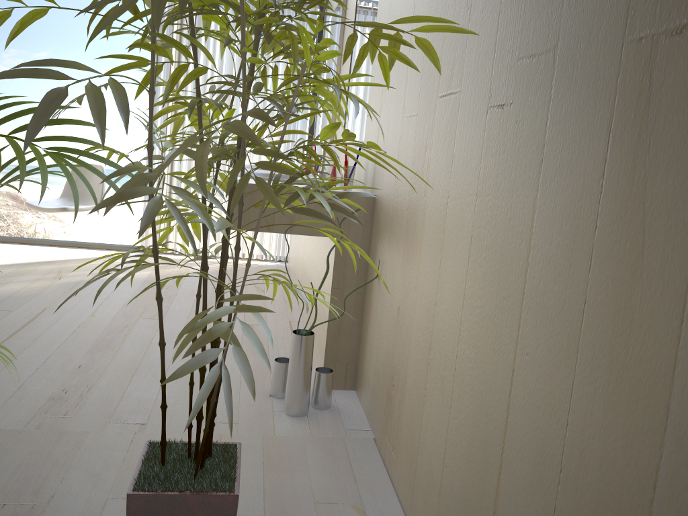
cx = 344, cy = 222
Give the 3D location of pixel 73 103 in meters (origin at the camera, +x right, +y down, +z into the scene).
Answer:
(-6.26, -2.74, 13.76)

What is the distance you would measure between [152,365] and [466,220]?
1617mm

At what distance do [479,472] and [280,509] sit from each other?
63cm

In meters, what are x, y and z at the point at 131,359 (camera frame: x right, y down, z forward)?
(-0.87, 0.56, 2.43)

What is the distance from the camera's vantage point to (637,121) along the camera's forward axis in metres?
0.74

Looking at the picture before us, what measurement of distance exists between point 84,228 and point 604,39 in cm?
1493

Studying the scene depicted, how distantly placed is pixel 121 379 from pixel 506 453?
165 cm

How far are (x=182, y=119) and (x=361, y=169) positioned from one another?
4.30ft

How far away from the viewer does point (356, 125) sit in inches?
112

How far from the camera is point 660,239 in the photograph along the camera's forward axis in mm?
682

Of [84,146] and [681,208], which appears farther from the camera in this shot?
[84,146]

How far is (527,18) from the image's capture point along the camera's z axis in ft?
3.53

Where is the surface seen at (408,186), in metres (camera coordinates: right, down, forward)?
(0.19, -0.11, 1.80)

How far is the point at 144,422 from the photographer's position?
191 cm

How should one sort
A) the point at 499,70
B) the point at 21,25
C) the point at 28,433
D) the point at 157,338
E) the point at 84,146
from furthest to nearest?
the point at 84,146 > the point at 157,338 > the point at 28,433 > the point at 499,70 > the point at 21,25

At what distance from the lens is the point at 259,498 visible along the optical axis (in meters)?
1.55

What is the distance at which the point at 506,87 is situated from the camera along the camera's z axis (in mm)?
1143

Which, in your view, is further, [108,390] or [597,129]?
[108,390]

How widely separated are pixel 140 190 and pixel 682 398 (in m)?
0.73

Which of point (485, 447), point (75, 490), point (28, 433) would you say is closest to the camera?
point (485, 447)

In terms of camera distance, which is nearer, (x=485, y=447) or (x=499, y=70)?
(x=485, y=447)

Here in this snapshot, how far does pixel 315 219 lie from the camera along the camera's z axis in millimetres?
2229

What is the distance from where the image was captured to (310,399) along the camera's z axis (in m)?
2.21
